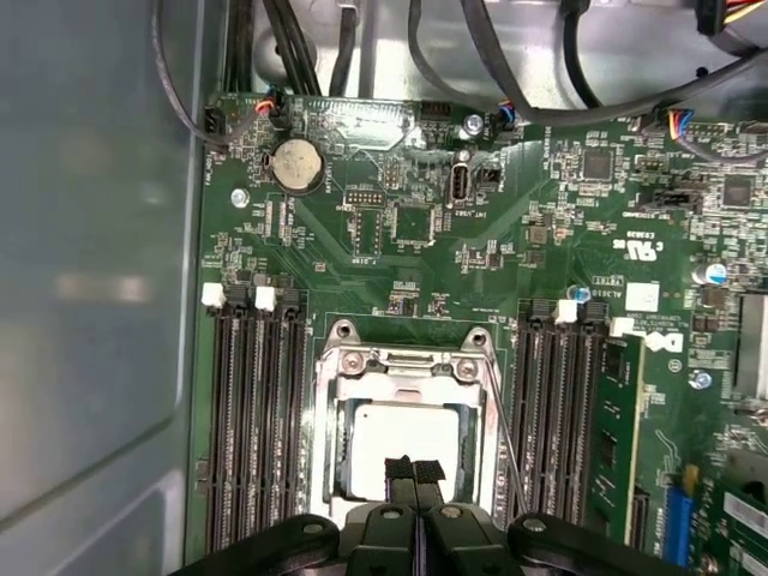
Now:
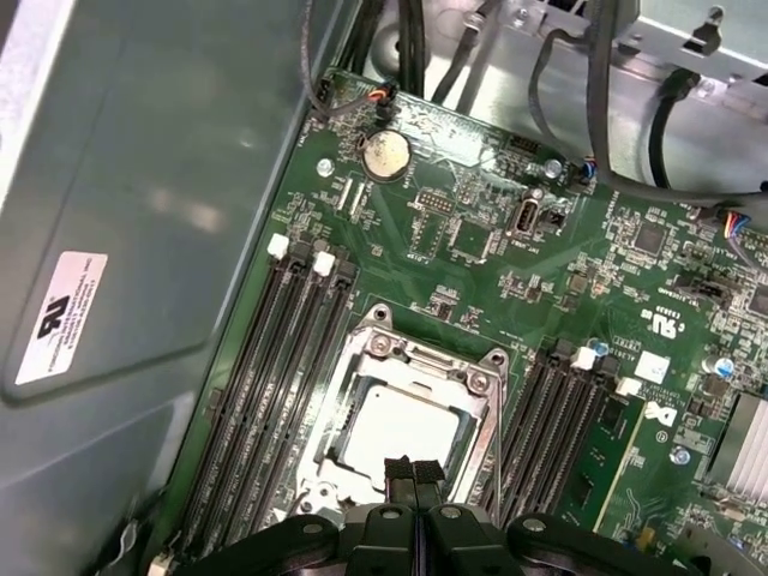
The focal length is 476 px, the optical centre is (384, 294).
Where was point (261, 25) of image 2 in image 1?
[98, 72]
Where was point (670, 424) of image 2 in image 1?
[679, 349]
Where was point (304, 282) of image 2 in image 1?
[255, 322]
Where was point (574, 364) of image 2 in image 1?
[557, 320]
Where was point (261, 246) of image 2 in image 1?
[200, 299]
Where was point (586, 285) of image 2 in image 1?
[546, 233]
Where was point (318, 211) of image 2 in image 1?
[247, 245]
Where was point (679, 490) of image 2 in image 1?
[711, 414]
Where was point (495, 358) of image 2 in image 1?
[475, 338]
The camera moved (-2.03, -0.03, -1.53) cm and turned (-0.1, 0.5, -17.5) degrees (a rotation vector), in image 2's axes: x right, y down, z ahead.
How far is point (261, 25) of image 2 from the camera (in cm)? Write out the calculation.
In image 1: (98, 72)
Lens distortion: small
Corrected for the turn = (98, 72) rotated by (0.1, -0.5, 17.5) degrees = (173, -7)
Disparity in x = 173 - 261 = -88 px
Pixels from centre = 173 - 384 = -211 px
Depth = (focal length * move right - pixels from centre * move ahead) / disparity = (476 * (-2.03) - (-211) * (-1.53)) / (-88) = (-966.28 - 322.83) / (-88) = -1289.11 / (-88) = 14.6 cm
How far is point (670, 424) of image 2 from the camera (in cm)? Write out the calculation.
In image 1: (679, 349)
Lens distortion: small
Corrected for the turn = (679, 349) rotated by (0.1, -0.5, 17.5) degrees = (643, 433)
Disparity in x = 643 - 670 = -27 px
Pixels from centre = 643 - 384 = 259 px
Depth = (focal length * move right - pixels from centre * move ahead) / disparity = (476 * (-2.03) - 259 * (-1.53)) / (-27) = (-966.28 - (-396.27)) / (-27) = -570.01 / (-27) = 21.1 cm
